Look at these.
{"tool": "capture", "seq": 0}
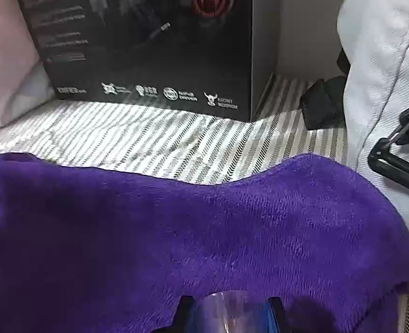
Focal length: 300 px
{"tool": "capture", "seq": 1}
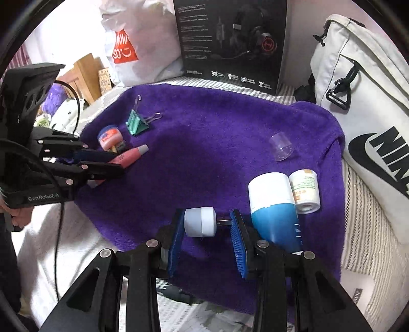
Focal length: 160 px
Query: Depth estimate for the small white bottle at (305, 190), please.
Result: Approx. 4.3 inches
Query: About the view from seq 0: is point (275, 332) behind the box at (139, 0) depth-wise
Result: No
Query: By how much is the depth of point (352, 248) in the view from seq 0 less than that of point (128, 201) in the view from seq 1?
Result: 1.4 inches
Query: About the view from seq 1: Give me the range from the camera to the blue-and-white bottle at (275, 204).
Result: Approx. 3.8 inches
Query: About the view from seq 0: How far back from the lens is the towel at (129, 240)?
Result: Approx. 6.1 inches
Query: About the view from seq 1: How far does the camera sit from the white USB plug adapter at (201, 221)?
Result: Approx. 4.1 inches
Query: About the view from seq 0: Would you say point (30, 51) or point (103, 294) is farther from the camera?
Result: Point (30, 51)
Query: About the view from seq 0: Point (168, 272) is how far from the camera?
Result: Approx. 5.6 inches
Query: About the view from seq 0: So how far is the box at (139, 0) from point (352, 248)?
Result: Approx. 7.7 inches
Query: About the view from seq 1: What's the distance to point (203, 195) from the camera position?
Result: Approx. 5.7 inches
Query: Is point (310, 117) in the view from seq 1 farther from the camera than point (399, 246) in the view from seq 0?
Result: Yes
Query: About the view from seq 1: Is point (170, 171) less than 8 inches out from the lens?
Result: Yes
